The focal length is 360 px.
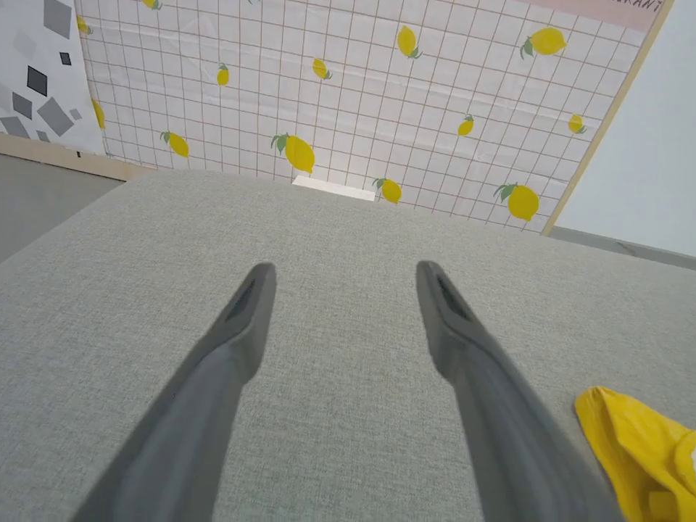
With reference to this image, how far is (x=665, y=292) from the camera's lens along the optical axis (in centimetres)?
38.6

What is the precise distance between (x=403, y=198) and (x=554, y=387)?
0.774 m

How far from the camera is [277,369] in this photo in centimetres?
22.5

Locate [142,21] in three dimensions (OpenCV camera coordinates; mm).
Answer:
(-493, -577, 790)

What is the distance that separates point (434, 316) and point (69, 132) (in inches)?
51.66

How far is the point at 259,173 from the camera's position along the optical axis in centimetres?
99.4

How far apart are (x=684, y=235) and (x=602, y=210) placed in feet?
0.947

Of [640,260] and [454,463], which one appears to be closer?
[454,463]

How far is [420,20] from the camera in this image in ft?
2.422

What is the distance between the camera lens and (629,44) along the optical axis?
719 millimetres

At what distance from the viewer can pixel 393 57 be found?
785 mm

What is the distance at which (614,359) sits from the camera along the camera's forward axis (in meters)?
0.283

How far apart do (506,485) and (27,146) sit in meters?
1.507

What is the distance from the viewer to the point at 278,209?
0.388 meters

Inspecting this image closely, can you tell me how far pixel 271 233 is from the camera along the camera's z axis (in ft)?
1.135

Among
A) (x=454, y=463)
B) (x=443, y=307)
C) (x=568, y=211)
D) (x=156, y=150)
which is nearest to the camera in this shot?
(x=443, y=307)

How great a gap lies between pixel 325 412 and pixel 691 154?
1319mm

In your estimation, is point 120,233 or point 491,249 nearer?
point 120,233

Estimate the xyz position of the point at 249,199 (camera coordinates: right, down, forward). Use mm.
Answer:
(-114, -72, 401)

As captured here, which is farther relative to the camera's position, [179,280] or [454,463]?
[179,280]

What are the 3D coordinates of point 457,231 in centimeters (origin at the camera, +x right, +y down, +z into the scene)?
(12.7, -3.5, 42.2)

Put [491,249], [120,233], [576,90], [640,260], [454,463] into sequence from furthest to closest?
[576,90]
[640,260]
[491,249]
[120,233]
[454,463]

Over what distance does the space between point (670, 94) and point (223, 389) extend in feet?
4.273
